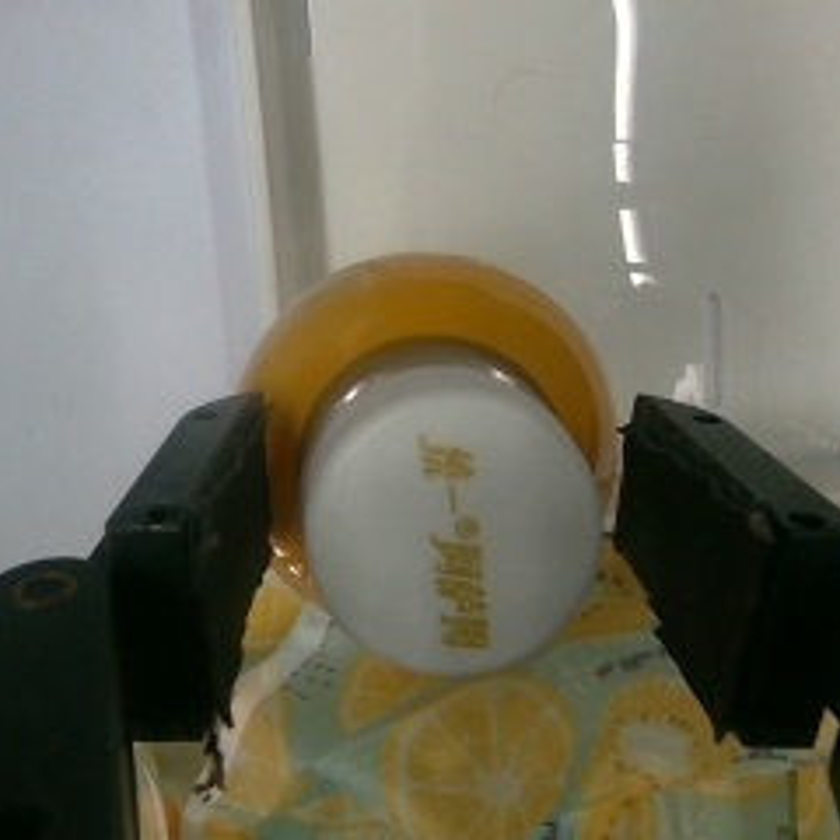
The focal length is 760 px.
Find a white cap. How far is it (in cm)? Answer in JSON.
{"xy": [449, 488], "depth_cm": 8.8}
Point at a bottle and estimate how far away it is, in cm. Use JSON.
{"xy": [425, 372], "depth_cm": 9.1}
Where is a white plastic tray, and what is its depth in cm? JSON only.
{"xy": [817, 292], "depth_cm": 23.4}
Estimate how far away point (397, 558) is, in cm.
9.1
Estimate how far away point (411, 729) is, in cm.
17.3
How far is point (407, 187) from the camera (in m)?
0.228
